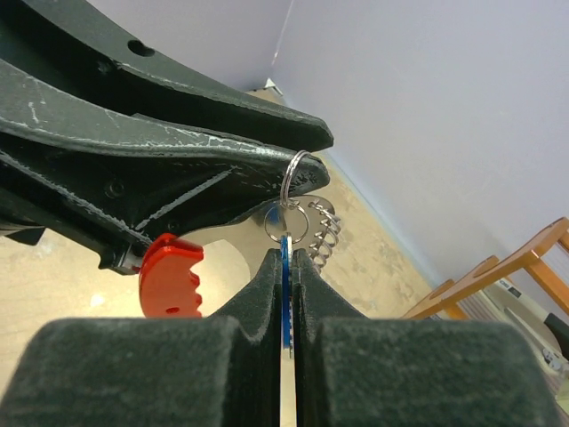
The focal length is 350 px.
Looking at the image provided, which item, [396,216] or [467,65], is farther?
[396,216]

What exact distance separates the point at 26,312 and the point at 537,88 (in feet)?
2.46

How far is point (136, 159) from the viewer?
0.12 meters

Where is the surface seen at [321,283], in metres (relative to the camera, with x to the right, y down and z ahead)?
(0.009, 0.019, 0.103)

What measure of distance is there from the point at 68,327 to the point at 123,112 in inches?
4.90

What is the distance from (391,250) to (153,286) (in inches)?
24.52

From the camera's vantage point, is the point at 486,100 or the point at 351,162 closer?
the point at 486,100

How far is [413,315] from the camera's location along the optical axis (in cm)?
53.0

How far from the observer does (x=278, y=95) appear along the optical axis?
879mm

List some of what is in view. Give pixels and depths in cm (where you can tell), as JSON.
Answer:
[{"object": "red fob", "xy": [169, 275], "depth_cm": 14.5}, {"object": "keyring", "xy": [295, 176]}, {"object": "coiled chain", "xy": [326, 227]}, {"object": "blue-headed key", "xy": [284, 275], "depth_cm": 11.2}]

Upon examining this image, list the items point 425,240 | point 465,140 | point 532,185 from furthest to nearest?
point 425,240
point 465,140
point 532,185

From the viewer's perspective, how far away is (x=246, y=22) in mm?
731

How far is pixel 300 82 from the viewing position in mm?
819

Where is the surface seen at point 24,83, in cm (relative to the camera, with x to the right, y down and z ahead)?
(-7.8, -4.0, 10.1)

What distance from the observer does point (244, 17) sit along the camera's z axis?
71.7 cm

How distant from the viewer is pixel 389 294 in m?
0.65

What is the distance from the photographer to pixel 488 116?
53.8 cm

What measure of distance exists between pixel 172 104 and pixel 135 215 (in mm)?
46
